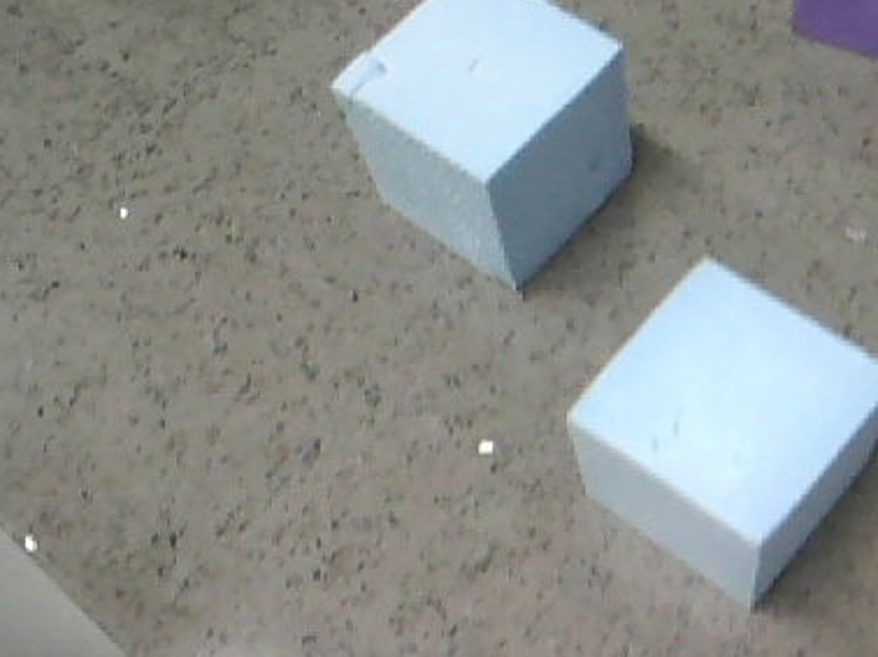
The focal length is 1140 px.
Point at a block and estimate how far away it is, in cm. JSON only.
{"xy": [728, 423], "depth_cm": 27.7}
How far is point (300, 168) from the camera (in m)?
0.390
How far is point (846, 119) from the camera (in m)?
0.387
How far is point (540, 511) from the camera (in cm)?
33.3
